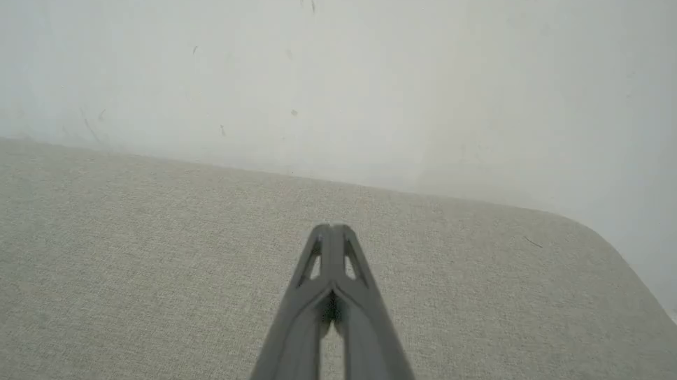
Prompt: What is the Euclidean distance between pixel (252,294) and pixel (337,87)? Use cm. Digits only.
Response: 34.2

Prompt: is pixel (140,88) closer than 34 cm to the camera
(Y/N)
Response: N

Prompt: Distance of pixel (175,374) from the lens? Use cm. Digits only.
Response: 21.2

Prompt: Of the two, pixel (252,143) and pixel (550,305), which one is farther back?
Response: pixel (252,143)

